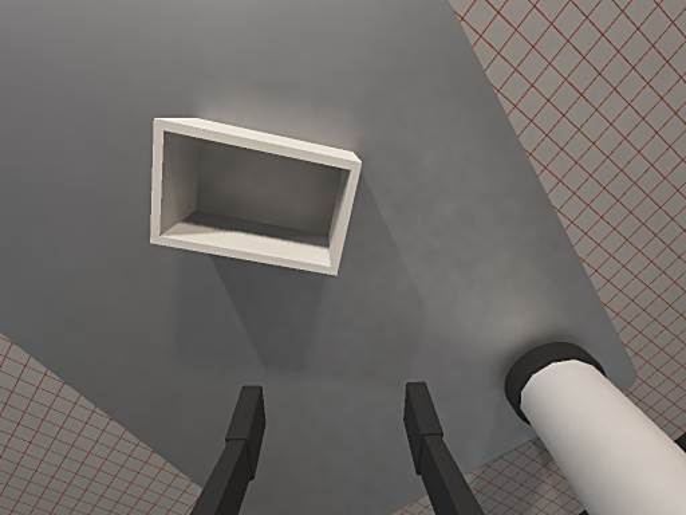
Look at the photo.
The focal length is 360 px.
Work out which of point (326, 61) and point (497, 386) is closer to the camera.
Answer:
point (326, 61)
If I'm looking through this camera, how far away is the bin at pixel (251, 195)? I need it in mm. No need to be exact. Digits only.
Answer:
279
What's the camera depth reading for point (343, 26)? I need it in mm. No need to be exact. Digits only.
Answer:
245
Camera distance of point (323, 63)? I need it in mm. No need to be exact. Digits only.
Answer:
252
